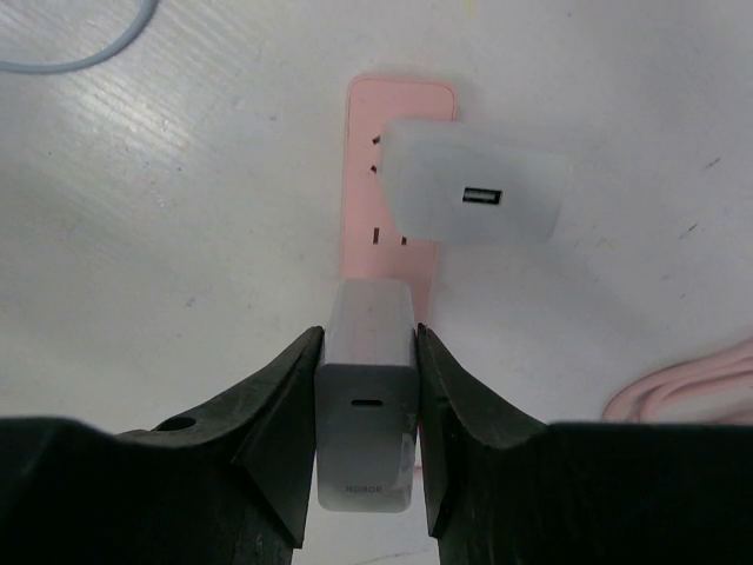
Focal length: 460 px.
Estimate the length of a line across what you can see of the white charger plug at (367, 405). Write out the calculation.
Physical size ≈ 7.6 cm
Edge pixels: (367, 279), (367, 511)
Apparent size = 511 - 279 = 232 px
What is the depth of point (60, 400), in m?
0.258
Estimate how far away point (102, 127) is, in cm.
19.7
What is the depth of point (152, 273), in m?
0.229
